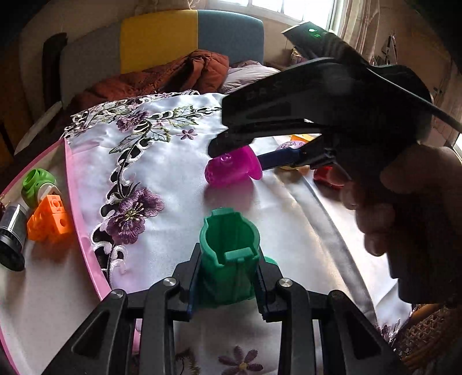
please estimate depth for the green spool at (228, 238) 10 centimeters from the camera.
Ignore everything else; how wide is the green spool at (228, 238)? I'd estimate 3 centimeters.
